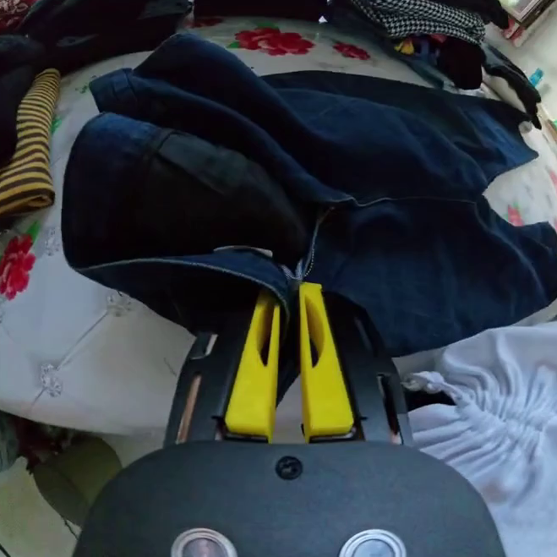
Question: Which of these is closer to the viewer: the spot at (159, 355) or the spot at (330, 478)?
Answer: The spot at (330, 478)

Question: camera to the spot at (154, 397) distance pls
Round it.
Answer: 25 centimeters

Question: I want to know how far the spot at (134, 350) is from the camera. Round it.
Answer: 25 centimeters

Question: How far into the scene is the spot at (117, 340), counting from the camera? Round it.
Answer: 25 centimeters

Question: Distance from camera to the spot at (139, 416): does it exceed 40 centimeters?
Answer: No

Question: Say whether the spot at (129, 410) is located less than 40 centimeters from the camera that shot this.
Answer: Yes

